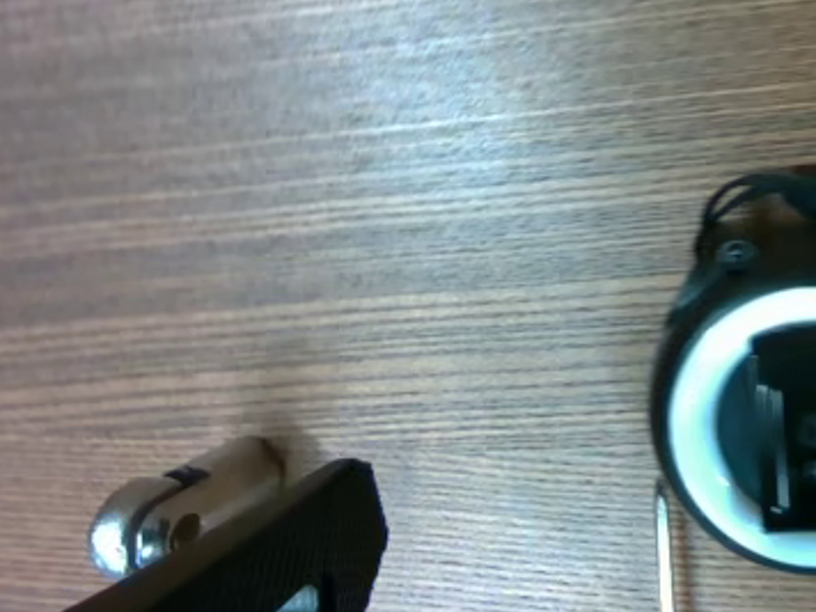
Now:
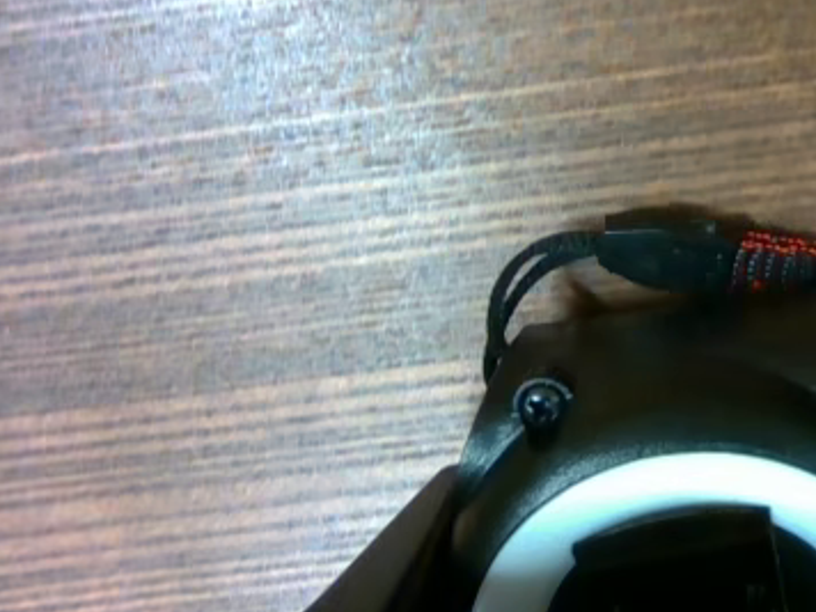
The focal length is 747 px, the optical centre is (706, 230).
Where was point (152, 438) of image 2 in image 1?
[486, 316]
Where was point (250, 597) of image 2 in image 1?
[536, 435]
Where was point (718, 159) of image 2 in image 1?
out of view
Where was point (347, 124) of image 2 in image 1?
[637, 108]
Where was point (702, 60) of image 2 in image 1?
out of view
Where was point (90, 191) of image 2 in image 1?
[472, 146]
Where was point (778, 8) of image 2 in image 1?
out of view
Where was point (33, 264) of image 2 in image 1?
[430, 192]
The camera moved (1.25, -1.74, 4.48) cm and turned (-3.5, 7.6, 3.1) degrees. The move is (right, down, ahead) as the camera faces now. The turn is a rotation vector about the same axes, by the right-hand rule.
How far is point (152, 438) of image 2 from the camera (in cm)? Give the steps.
Same point in image 1: (486, 316)
Lens distortion: too large to triangulate
Depth by eye ≈ 10.2 cm
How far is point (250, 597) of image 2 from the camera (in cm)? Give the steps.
Same point in image 1: (536, 435)
Lens distortion: small
Corrected for the turn = (536, 435) rotated by (3.5, -7.6, -3.1) degrees = (442, 405)
Disparity in x = 442 − 250 = 192 px
Pixels from centre = 442 − 706 = -264 px
Depth = (focal length × move right − pixels from centre × move ahead) ÷ disparity = (747 × 1.25 − (-264) × 4.48) ÷ 192 = (933.75 − (-1182.72)) ÷ 192 = 2116.47 ÷ 192 = 11.0 cm
